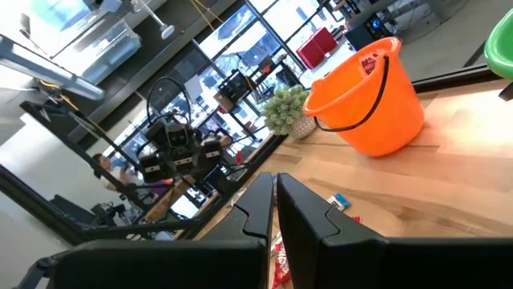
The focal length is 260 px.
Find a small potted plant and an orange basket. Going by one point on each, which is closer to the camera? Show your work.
Small potted plant: at (287, 121), depth ~ 66.9 cm
Orange basket: at (362, 99), depth ~ 33.7 cm
Compare the depths: 33.7 < 66.9
Closer to the camera: orange basket
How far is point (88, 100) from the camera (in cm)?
406.2
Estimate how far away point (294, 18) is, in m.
4.76
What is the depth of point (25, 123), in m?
3.50
